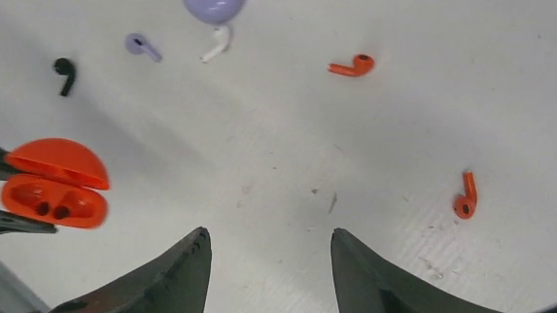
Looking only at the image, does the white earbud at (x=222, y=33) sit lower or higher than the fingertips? Higher.
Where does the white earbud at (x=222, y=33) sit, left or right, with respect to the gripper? Left.
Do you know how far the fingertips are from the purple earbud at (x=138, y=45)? 23.0 centimetres.
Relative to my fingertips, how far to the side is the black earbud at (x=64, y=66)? Left: 18.0 centimetres.
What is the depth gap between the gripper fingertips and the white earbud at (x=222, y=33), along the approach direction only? 19.3 centimetres.
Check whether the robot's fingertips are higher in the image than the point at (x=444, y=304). Yes.
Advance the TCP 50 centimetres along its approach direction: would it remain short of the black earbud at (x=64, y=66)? No.
